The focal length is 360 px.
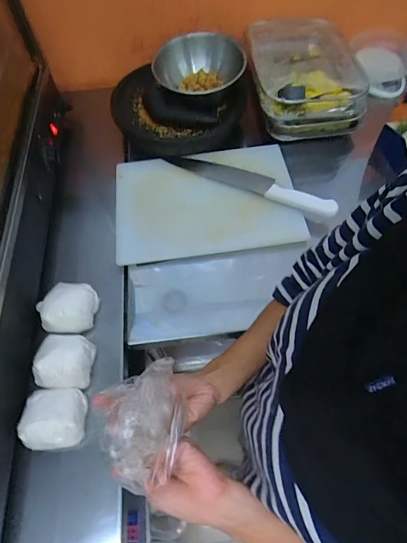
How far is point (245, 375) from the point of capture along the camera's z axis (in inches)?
16.97

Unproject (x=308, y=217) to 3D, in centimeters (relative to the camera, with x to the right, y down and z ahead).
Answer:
(19.7, -10.1, 66.9)

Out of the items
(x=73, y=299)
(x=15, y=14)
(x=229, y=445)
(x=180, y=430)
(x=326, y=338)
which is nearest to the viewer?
(x=326, y=338)

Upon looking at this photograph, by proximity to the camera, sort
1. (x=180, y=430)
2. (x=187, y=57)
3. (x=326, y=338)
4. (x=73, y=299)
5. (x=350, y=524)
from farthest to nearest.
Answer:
1. (x=187, y=57)
2. (x=73, y=299)
3. (x=180, y=430)
4. (x=326, y=338)
5. (x=350, y=524)

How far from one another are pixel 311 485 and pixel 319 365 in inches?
3.55

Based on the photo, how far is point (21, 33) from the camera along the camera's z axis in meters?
0.72

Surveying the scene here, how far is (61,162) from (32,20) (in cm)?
73.9

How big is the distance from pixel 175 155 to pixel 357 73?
0.38 m

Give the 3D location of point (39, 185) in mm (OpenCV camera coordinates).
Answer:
(-340, -179, 741)

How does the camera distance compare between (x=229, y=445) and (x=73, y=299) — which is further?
(x=229, y=445)

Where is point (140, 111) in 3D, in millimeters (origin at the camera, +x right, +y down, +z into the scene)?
(-136, -345, 772)

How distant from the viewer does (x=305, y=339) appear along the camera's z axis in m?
0.31

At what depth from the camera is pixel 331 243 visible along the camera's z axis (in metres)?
0.40

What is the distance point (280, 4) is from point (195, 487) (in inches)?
36.68

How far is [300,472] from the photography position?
0.26 metres

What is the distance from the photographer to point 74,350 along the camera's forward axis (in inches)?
20.93

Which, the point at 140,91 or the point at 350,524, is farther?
the point at 140,91

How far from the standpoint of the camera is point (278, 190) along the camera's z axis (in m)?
0.67

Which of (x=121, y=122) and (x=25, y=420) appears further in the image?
(x=121, y=122)

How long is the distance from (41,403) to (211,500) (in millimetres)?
286

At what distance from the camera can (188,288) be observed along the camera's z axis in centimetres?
65.1

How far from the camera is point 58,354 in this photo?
51.9 centimetres

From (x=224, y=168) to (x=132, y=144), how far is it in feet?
0.64
